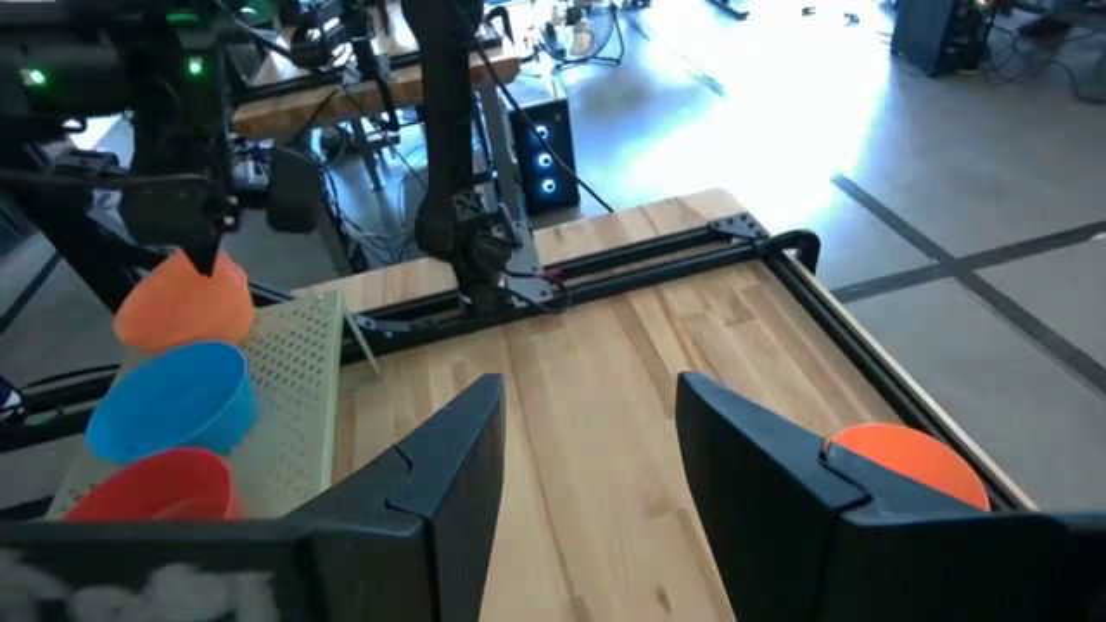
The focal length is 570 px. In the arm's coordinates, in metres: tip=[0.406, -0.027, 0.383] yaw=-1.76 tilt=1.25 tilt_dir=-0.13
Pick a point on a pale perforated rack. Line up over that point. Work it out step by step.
Pale perforated rack: at (282, 458)
Going straight down, the gripper lands: below the picture
Error right in the picture ≈ -0.267 m
Error up in the picture ≈ 0.192 m
Picture right, in the arm's axes = (cos(yaw), sin(yaw)) = (cos(-1.76), sin(-1.76)) = (-0.188, -0.982)
Picture up, in the arm's axes = (-sin(yaw), cos(yaw)) = (0.982, -0.188)
Move = error right × picture right + error up × picture up = -0.267 × (-0.188, -0.982) + 0.192 × (0.982, -0.188) = (0.239, 0.226) m
Goal = tip + move = (0.406, -0.027) + (0.239, 0.226) = (0.645, 0.199) m
Length of the move = √(0.239² + 0.226²) = 0.329 m
Lined up before the move (within 0.02 m)? 0.329 ≥ 0.02, so no
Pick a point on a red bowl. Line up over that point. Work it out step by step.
Red bowl: at (175, 486)
Going straight down, the gripper lands: below the picture
Error right in the picture ≈ -0.323 m
Error up in the picture ≈ 0.157 m
Picture right, in the arm's axes = (cos(yaw), sin(yaw)) = (cos(-1.76), sin(-1.76)) = (-0.188, -0.982)
Picture up, in the arm's axes = (-sin(yaw), cos(yaw)) = (0.982, -0.188)
Move = error right × picture right + error up × picture up = -0.323 × (-0.188, -0.982) + 0.157 × (0.982, -0.188) = (0.215, 0.288) m
Goal = tip + move = (0.406, -0.027) + (0.215, 0.288) = (0.621, 0.261) m
Length of the move = √(0.215² + 0.288²) = 0.359 m
Lined up before the move (within 0.02 m)? 0.359 ≥ 0.02, so no
